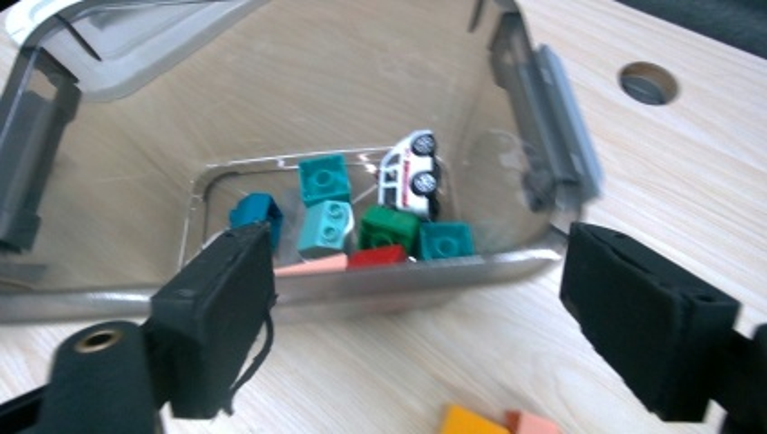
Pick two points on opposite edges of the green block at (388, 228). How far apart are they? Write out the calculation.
Physical size ~ 3.7 cm
Edges: (359, 225), (418, 233)
Size in the image = sqrt((418 - 359)**2 + (233 - 225)**2) = 60 px
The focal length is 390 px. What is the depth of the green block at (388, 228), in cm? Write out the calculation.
Depth = focal length * physical size / size in the image = 390 * 3.7 / 60 = 24.1 cm
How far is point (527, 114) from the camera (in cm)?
16.9
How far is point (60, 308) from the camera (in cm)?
13.0
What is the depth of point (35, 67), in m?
0.183
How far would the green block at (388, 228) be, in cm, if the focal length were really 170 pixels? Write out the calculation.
Depth = focal length * physical size / size in the image = 170 * 3.7 / 60 = 10.5 cm
